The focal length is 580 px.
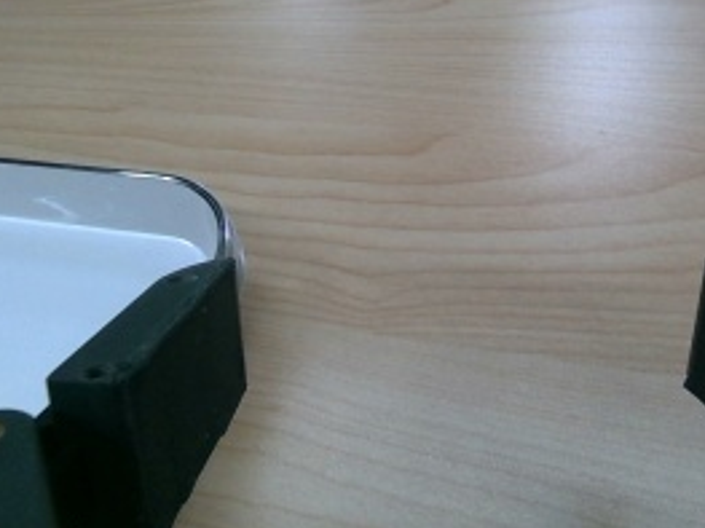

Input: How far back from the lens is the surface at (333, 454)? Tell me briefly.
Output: About 14.1 cm.
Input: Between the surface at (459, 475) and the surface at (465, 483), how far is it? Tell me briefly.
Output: I get 0.2 cm.
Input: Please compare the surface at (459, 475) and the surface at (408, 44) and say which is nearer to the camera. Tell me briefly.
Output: It looks like the surface at (459, 475) is nearer.
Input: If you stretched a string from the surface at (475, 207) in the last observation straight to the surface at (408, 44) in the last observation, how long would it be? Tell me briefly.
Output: I get 10.1 cm.
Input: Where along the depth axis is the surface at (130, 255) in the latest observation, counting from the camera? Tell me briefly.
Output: Depth: 18.7 cm.
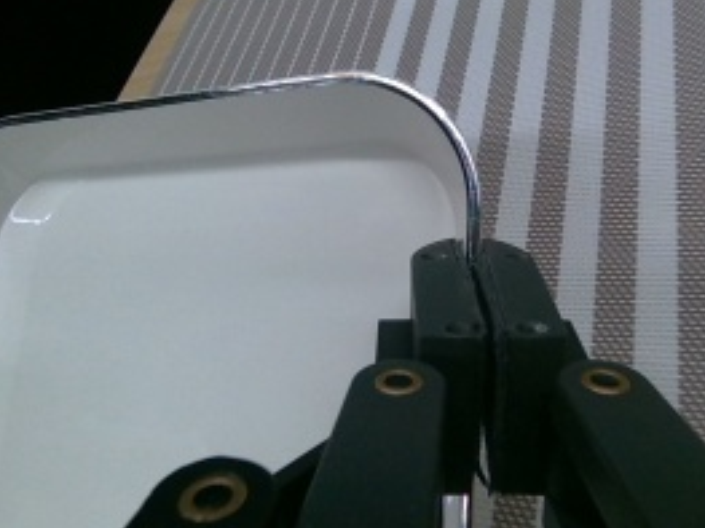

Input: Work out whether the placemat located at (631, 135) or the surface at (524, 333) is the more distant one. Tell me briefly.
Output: The placemat located at (631, 135) is further away.
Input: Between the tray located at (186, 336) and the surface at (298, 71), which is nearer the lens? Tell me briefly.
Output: The tray located at (186, 336) is closer.
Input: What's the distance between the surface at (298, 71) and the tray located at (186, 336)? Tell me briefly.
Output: About 16.9 cm apart.
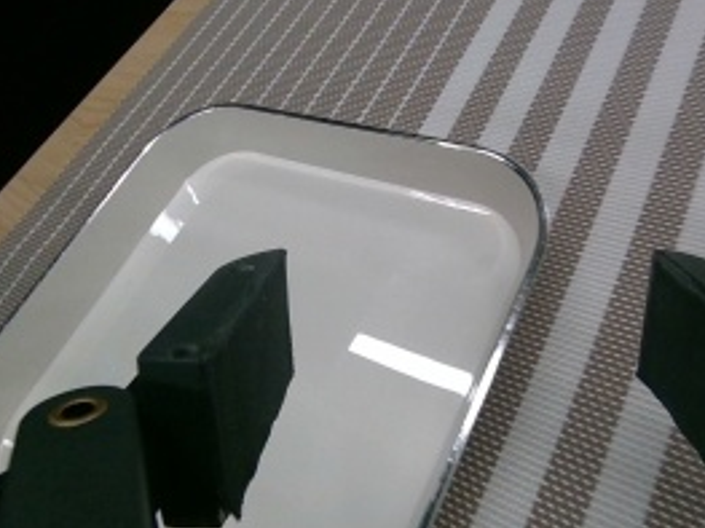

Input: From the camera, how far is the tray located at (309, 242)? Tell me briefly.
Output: 18.9 cm from the camera.
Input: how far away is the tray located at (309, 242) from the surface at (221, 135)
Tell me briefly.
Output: Approximately 6.3 cm.
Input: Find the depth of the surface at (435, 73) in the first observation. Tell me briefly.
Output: Maybe 23.1 cm.
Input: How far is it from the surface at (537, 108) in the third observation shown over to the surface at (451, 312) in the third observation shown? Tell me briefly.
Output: Roughly 7.6 cm.
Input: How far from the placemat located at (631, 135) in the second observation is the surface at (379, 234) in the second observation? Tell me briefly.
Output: Best guess: 10.0 cm.
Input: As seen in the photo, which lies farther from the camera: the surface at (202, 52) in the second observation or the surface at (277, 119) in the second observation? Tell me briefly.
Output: The surface at (202, 52) in the second observation is the more distant one.
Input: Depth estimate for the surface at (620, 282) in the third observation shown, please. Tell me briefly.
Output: Looks like 14.3 cm.
